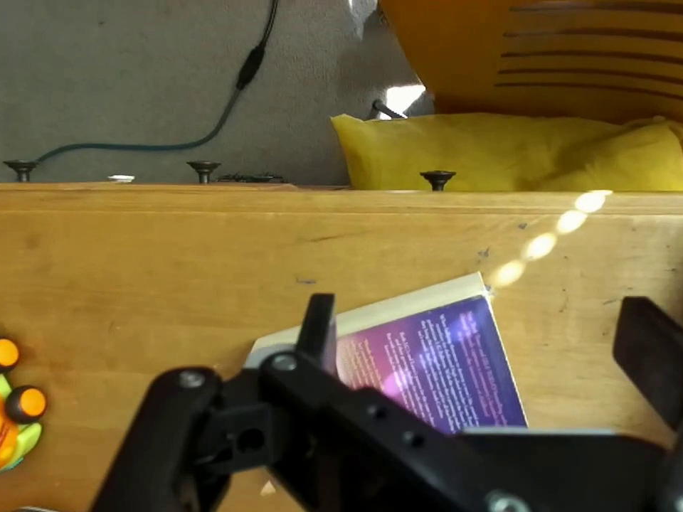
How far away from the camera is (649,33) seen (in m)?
0.411

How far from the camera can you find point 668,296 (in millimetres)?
337

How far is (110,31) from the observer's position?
3.806ft

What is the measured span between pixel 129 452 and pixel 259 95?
1.103 meters

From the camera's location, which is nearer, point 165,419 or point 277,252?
point 165,419

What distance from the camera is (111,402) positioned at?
0.422m

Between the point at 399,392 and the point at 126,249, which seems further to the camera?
the point at 126,249

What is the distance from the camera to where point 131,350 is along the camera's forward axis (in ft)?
1.351

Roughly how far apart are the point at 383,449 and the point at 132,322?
1.200 ft

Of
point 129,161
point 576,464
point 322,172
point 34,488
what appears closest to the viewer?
point 576,464

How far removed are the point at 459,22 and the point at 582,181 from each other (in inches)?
9.75

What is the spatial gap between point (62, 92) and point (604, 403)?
1.257 m

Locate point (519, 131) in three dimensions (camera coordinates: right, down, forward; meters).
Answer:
(0.216, -0.151, 0.623)

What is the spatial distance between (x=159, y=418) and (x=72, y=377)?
377mm

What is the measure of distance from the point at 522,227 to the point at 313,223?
0.474 feet

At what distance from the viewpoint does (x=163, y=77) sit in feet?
3.780

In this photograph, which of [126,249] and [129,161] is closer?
[126,249]

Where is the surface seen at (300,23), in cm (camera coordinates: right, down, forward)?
(-8.3, -47.9, 108.4)

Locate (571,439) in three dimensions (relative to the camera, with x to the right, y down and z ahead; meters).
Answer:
(0.042, 0.033, 0.092)

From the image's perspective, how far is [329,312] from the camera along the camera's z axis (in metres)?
0.144

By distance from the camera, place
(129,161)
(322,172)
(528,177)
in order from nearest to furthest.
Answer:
1. (528,177)
2. (322,172)
3. (129,161)

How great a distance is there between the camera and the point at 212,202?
386mm

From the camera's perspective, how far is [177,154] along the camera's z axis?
1.173 m
